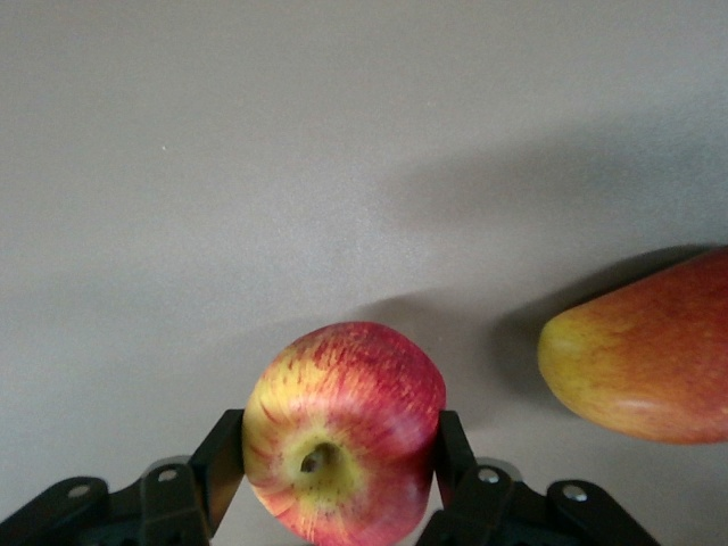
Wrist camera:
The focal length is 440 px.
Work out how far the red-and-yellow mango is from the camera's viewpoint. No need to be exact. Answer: Along the camera's viewing axis, the red-and-yellow mango is 15 cm out.
